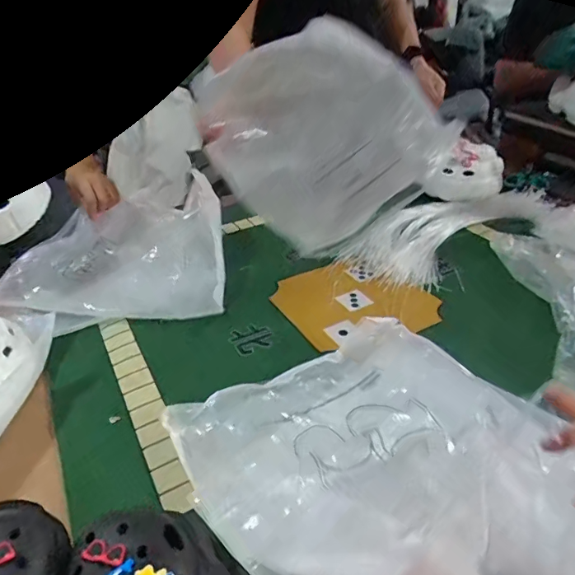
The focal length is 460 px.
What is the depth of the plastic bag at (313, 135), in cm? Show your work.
Edge pixels: (249, 51), (394, 211)
True size: about 33.1 cm
Size in the image = sqrt((394 - 249)^2 + (211 - 51)^2) = 216 px
Distance = focal length * true size / size in the image = 460 * 33.1 / 216 = 70.5 cm
